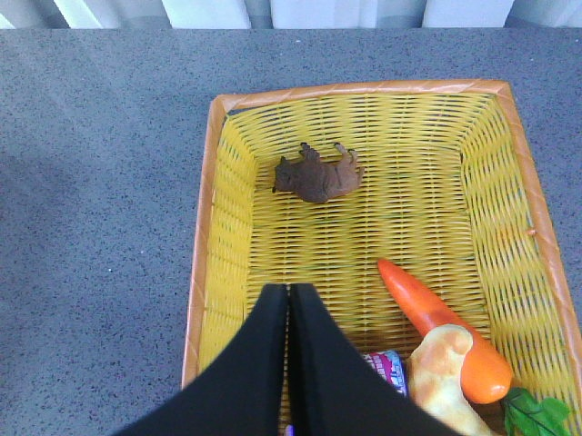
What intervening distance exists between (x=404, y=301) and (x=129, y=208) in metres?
0.289

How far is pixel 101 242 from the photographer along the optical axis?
45.6cm

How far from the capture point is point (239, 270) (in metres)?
0.409

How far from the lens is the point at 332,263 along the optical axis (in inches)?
16.61

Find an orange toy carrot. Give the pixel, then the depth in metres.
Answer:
(486,373), 0.339 metres

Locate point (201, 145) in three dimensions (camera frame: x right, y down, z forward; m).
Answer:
(-0.096, -0.068, 0.496)

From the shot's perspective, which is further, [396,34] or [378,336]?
[396,34]

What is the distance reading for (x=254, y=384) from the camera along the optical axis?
0.227 ft

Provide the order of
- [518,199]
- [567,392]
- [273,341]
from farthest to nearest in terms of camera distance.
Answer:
1. [518,199]
2. [567,392]
3. [273,341]

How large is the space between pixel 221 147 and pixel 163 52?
0.695 feet

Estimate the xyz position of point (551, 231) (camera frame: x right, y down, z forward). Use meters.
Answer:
(0.209, 0.019, 0.358)

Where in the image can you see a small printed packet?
(386, 368)

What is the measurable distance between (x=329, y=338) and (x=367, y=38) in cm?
51.9

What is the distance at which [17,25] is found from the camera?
1.909 feet

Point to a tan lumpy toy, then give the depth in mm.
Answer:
(441, 376), 328 mm

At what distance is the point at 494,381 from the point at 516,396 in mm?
31

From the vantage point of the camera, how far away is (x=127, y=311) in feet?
1.395

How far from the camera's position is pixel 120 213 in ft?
1.534

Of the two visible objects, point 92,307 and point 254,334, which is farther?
point 92,307

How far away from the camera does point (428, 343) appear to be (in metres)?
0.341
